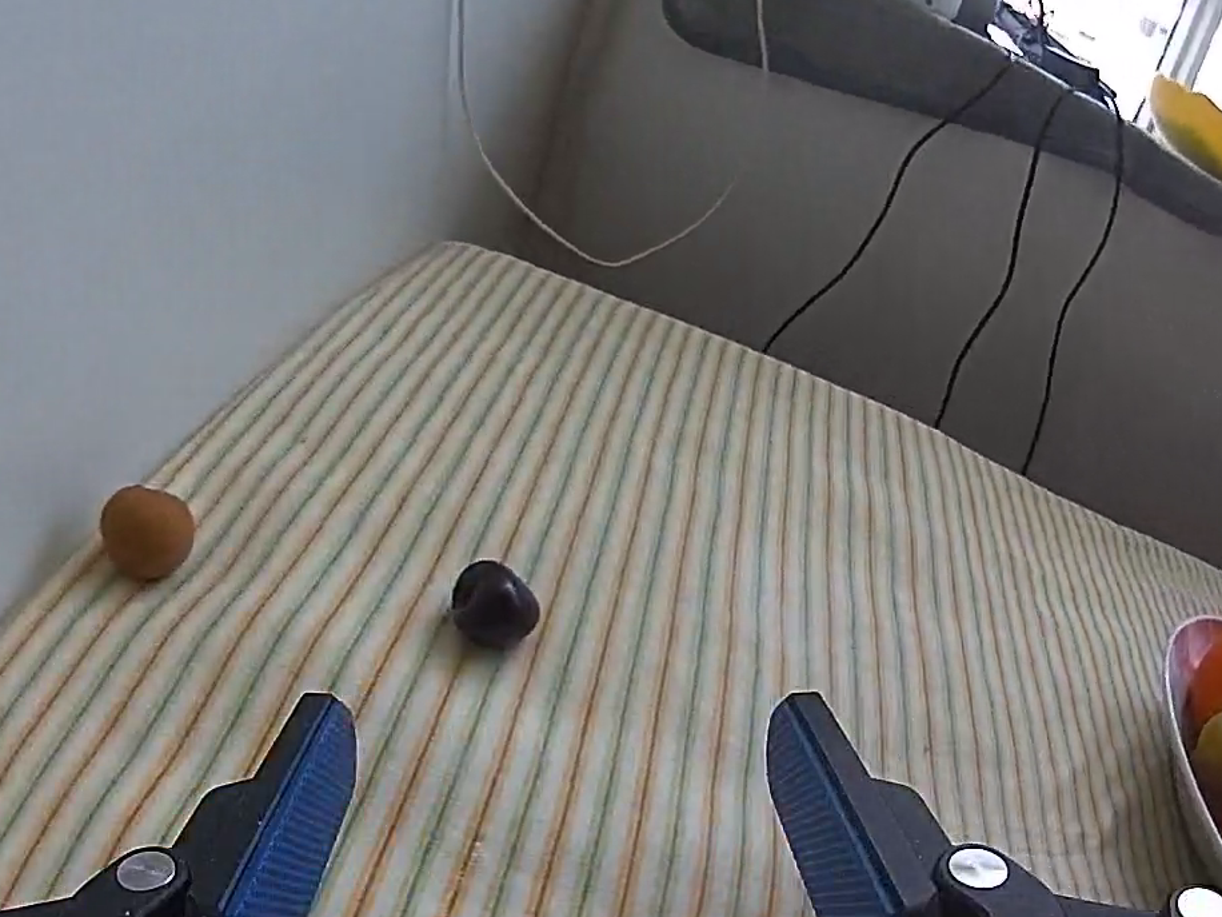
Moving the small round brown fruit at pixel (144, 526) and the grey-padded ledge at pixel (847, 38) only sideways so that one eclipses the other as seen from the camera, which gets eclipsed, the small round brown fruit at pixel (144, 526) or the grey-padded ledge at pixel (847, 38)?
Answer:
the grey-padded ledge
In a nearest-first ordering of the dark purple fruit at pixel (492, 605) and the grey-padded ledge at pixel (847, 38) by distance from the camera, would placing the grey-padded ledge at pixel (847, 38) second be wrong or correct?
Answer:
correct
If the small round brown fruit at pixel (144, 526) is handed over to where the dark purple fruit at pixel (492, 605) sits, which way does it travel in the image, left or right?
Answer:
right
If the arm must approach the dark purple fruit at pixel (492, 605) from the side without crossing over the small round brown fruit at pixel (144, 526) in the image, should it come from the right or left?
Answer:
right
